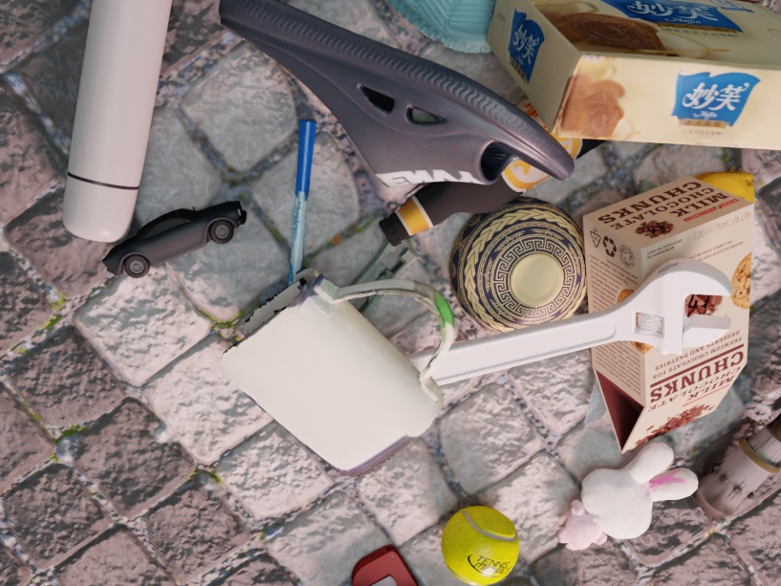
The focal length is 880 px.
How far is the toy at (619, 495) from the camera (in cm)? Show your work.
Opposite edges: (559, 542), (673, 450)
Actual size across the view ~ 12.7 cm
Apparent size = sqrt((673 - 559)**2 + (542 - 450)**2) = 146 px
Distance from the camera = focal length * actual size / apparent size = 880 * 12.7 / 146 = 76.5 cm
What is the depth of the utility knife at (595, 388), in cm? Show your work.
Opposite edges: (640, 181), (587, 424)
Actual size across the view ~ 20.5 cm
Apparent size = sqrt((640 - 587)**2 + (424 - 181)**2) = 249 px
Distance from the camera = focal length * actual size / apparent size = 880 * 20.5 / 249 = 72.4 cm
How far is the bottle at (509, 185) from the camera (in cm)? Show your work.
Opposite edges: (381, 221), (603, 141)
Actual size across the view ~ 17.8 cm
Apparent size = sqrt((603 - 381)**2 + (221 - 141)**2) = 236 px
Distance from the camera = focal length * actual size / apparent size = 880 * 17.8 / 236 = 66.4 cm
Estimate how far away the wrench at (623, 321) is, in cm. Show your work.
Opposite edges: (435, 383), (729, 279)
Actual size across the view ~ 23.1 cm
Apparent size = sqrt((729 - 435)**2 + (383 - 279)**2) = 312 px
Distance from the camera = focal length * actual size / apparent size = 880 * 23.1 / 312 = 65.2 cm
